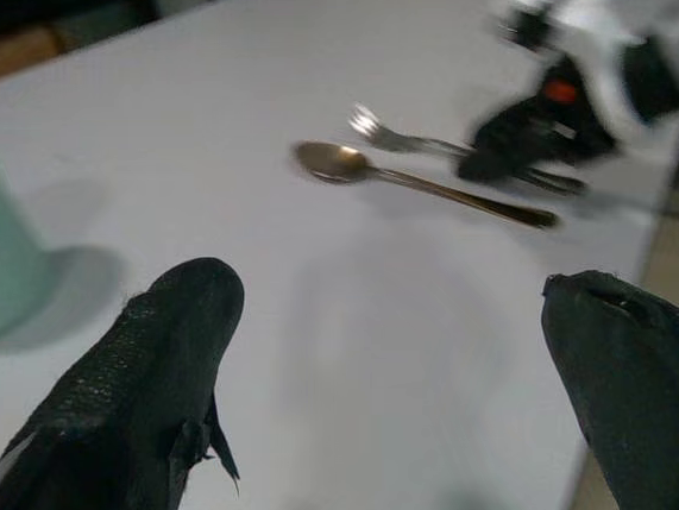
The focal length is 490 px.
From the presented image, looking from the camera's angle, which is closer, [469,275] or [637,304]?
[637,304]

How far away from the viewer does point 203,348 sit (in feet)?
0.27

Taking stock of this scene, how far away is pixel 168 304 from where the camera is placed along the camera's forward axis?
7.6cm

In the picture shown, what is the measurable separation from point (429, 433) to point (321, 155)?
21.2 centimetres

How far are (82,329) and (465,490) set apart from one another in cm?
20.5

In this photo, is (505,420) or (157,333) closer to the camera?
(157,333)

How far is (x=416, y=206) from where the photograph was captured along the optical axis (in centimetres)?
31.0

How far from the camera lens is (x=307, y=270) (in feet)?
0.91

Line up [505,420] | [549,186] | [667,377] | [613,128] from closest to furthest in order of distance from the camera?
[667,377]
[505,420]
[613,128]
[549,186]

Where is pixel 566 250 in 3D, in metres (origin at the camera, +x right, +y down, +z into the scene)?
(0.127, -0.003, 0.269)

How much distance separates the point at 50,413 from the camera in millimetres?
58

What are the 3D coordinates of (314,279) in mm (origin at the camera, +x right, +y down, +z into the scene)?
(-14, 14, 270)

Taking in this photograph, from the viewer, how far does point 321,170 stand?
34.3cm

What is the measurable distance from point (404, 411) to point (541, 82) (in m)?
0.19

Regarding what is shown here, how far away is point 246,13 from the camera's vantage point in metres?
0.79

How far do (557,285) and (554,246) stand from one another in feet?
0.63

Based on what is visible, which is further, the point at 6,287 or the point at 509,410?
the point at 6,287

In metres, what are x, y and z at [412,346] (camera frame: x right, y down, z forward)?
(0.035, 0.044, 0.231)

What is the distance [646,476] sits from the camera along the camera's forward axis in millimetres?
70

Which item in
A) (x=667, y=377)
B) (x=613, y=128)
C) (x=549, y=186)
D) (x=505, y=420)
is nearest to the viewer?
(x=667, y=377)

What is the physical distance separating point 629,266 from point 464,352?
0.358 feet

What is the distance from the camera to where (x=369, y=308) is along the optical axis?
0.25 m
